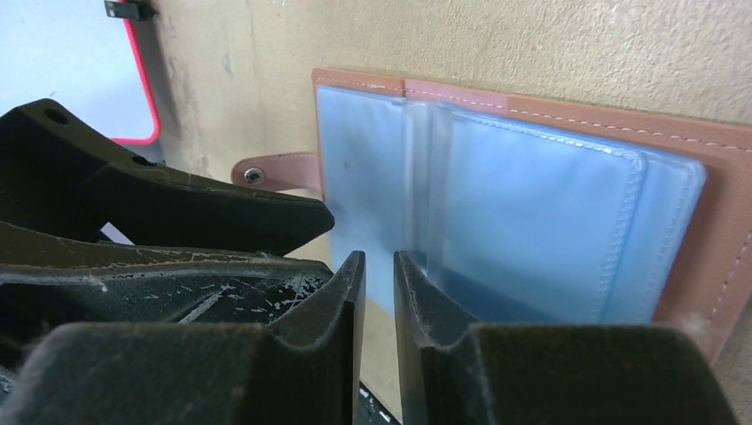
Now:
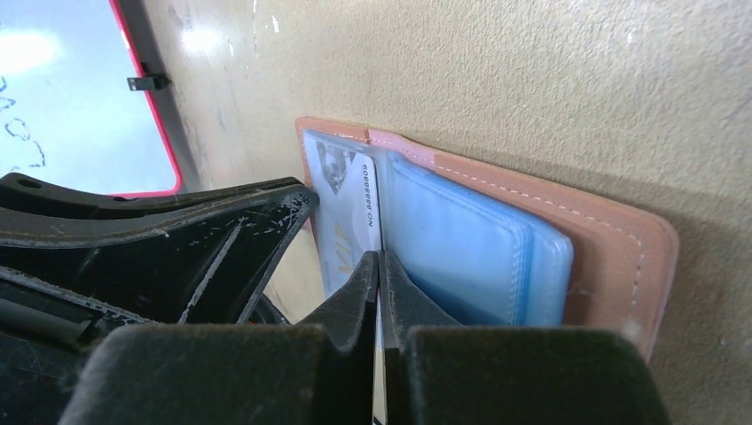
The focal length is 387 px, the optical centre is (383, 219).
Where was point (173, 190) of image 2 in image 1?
[149, 140]
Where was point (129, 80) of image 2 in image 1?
[107, 3]
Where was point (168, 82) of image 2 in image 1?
[154, 14]
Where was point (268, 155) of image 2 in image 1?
[293, 112]
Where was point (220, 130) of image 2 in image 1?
[223, 77]
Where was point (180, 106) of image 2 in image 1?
[167, 44]
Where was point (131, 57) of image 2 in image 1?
out of view
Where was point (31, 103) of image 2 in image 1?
out of view
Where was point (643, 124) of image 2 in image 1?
out of view
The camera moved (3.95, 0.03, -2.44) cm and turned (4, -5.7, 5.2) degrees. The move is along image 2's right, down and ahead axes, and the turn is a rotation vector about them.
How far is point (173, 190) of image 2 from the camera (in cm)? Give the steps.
In image 1: (149, 140)
Lens distortion: small
Corrected for the turn = (149, 140) rotated by (-4, 5.7, -5.2) degrees = (196, 190)
Parallax in x = 196 − 173 = 23 px
Pixels from centre = 196 − 383 = -187 px
Depth = (focal length × move right − pixels from centre × move ahead) / parallax = (387 × 3.95 − (-187) × (-2.44)) / 23 = (1528.65 − 456.28) / 23 = 1072.37 / 23 = 46.6 cm
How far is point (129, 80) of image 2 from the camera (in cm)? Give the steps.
In image 1: (107, 3)
Lens distortion: small
Corrected for the turn = (107, 3) rotated by (-4, 5.7, -5.2) degrees = (154, 71)
Parallax in x = 154 − 129 = 25 px
Pixels from centre = 154 − 383 = -229 px
Depth = (focal length × move right − pixels from centre × move ahead) / parallax = (387 × 3.95 − (-229) × (-2.44)) / 25 = (1528.65 − 558.76) / 25 = 969.89 / 25 = 38.8 cm
